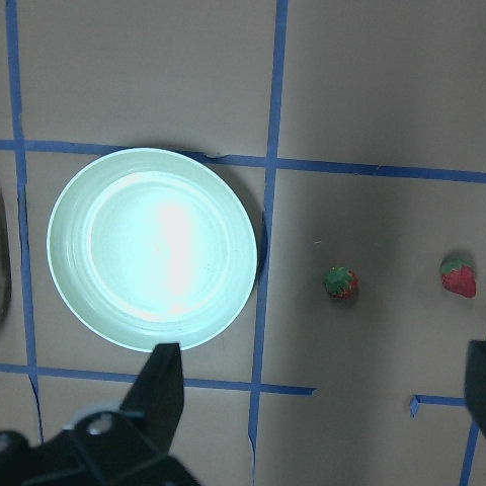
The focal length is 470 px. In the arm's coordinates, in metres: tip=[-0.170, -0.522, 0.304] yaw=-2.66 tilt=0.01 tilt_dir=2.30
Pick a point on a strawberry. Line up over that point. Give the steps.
Strawberry: pixel (457, 272)
Going straight down, the gripper lands at: (307, 214)
Offset right in the image ≈ 0.137 m
Offset up in the image ≈ -0.053 m
Image right, in the arm's axes = (cos(yaw), sin(yaw)) = (cos(-2.66), sin(-2.66)) = (-0.886, -0.463)
Image up, in the arm's axes = (-sin(yaw), cos(yaw)) = (0.463, -0.886)
Move = offset right × image right + offset up × image up = 0.137 × (-0.886, -0.463) + (-0.053) × (0.463, -0.886) = (-0.146, -0.016) m
New position = tip + move = (-0.170, -0.522) + (-0.146, -0.016) = (-0.316, -0.538) m
Length of the move = √((-0.146)² + (-0.016)²) = 0.147 m
Lined up before the move (within 0.02 m)? 0.147 ≥ 0.02, so no
